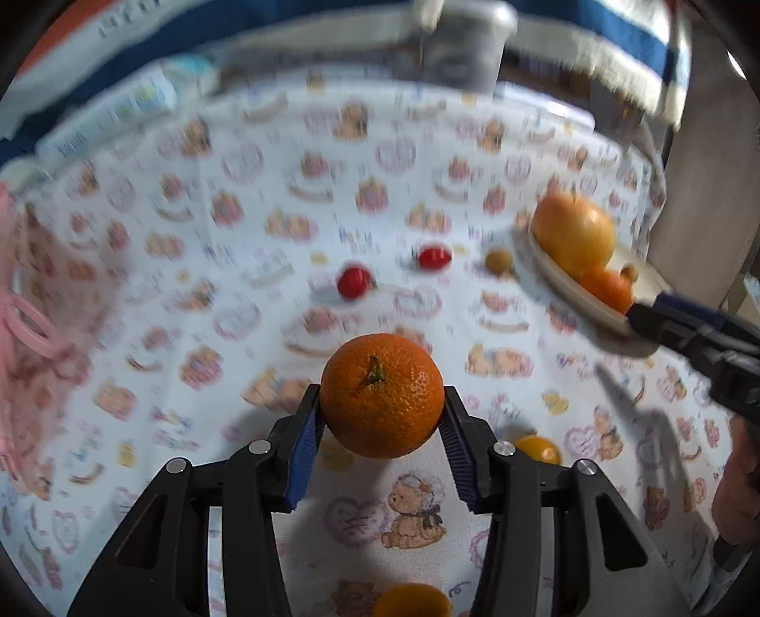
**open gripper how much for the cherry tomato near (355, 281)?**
Looks like 2.6 cm.

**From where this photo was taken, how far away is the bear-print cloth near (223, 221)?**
22.6 cm.

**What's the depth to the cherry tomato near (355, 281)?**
The cherry tomato near (355, 281) sits about 19.6 cm away.

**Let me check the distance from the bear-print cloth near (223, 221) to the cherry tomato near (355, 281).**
approx 14.2 cm

